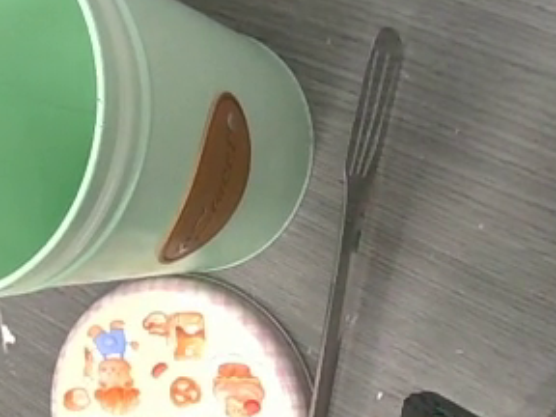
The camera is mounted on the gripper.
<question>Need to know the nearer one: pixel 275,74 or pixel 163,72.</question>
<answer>pixel 163,72</answer>
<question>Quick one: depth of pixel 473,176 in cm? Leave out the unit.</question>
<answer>30.3</answer>
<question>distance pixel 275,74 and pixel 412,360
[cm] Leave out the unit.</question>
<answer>12.5</answer>
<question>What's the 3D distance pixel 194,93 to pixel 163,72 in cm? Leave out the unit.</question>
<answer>1.8</answer>
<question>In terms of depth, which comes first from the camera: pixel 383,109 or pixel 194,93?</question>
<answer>pixel 194,93</answer>
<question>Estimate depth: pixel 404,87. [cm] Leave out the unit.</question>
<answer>31.4</answer>
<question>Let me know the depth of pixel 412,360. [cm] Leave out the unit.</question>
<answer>30.9</answer>
